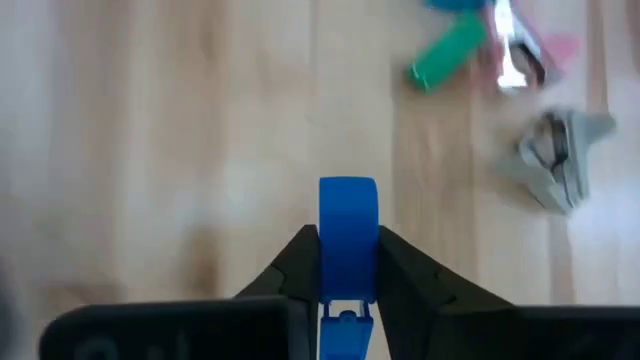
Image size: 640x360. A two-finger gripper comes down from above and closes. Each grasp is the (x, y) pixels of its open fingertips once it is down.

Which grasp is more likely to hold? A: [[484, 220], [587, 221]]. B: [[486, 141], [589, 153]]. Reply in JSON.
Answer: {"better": "B", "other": "slips"}

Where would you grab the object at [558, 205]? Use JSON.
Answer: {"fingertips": [[479, 135], [599, 208]]}

